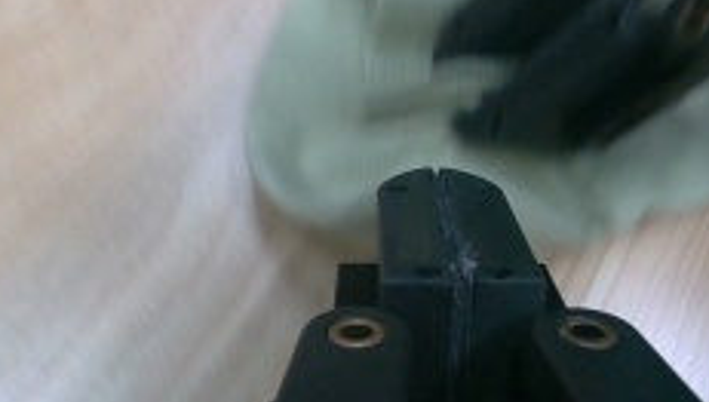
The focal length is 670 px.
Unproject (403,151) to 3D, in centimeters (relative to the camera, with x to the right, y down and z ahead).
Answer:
(0.9, -0.8, 11.5)

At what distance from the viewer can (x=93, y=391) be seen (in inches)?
4.47

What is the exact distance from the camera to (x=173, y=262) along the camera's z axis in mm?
124

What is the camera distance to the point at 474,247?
0.081 metres

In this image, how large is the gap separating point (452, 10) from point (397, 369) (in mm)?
70

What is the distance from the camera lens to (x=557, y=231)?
12.0 cm

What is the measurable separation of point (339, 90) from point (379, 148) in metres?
0.016

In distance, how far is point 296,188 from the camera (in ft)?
0.404

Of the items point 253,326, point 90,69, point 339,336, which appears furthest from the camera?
point 90,69

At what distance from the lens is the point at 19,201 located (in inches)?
5.01

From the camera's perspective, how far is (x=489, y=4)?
11.7 centimetres

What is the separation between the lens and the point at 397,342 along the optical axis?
0.224 feet

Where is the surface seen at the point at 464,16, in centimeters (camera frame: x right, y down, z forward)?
(1.9, -3.2, 11.4)

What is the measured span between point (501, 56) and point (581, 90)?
1.4 centimetres

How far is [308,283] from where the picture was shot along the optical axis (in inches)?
4.85

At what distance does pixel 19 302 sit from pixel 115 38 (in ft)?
0.193

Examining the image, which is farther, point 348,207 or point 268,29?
point 268,29

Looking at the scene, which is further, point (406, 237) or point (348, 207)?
point (348, 207)

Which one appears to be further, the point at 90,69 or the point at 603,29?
the point at 90,69

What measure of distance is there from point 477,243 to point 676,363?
0.064m

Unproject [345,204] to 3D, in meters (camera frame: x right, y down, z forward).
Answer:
(-0.001, 0.001, 0.113)

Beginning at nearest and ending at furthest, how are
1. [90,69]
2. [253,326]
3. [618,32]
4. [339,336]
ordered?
[339,336], [618,32], [253,326], [90,69]

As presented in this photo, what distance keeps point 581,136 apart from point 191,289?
7.4 centimetres
